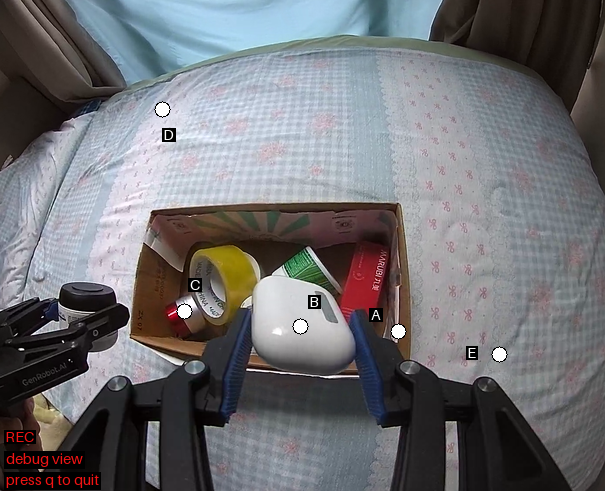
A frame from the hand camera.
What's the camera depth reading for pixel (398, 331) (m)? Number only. 0.235
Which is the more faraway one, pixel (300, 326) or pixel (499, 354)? pixel (499, 354)
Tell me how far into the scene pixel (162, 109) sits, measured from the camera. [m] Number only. 0.575
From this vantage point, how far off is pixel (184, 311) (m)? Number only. 0.314
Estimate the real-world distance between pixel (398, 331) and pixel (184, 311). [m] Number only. 0.256
